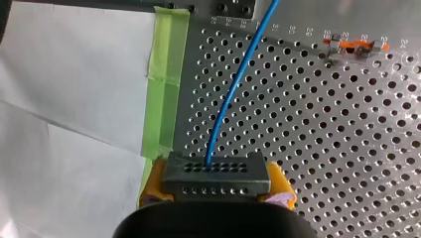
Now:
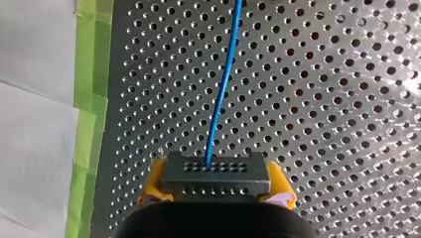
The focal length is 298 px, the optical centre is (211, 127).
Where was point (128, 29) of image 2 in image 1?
[194, 90]
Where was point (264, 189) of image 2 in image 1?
on the gripper
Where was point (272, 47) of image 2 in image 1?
[326, 108]
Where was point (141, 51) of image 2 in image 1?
[205, 109]
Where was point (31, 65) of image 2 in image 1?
[104, 119]
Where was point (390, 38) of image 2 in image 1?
out of view
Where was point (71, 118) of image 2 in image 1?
[138, 165]
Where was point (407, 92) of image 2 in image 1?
out of view
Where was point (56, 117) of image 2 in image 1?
[123, 164]
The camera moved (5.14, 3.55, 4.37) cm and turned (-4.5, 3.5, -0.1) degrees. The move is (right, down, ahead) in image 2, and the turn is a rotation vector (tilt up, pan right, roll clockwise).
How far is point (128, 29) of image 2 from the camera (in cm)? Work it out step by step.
Same point in image 1: (194, 90)
Lens distortion: small
With the camera's turn undone = (194, 90) rotated by (4.5, -3.5, 0.1) degrees = (175, 66)
Disparity in x = 175 - 128 = 47 px
Pixels from centre = 175 - 211 = -36 px
Depth = (focal length * move right - pixels from centre * move ahead) / disparity = (298 * 5.14 - (-36) * 4.37) / 47 = (1531.72 - (-157.32)) / 47 = 1689.04 / 47 = 35.9 cm
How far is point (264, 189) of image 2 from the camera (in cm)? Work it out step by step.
Same point in image 1: it moves with the camera, so can't triangulate
Estimated depth: about 11.1 cm
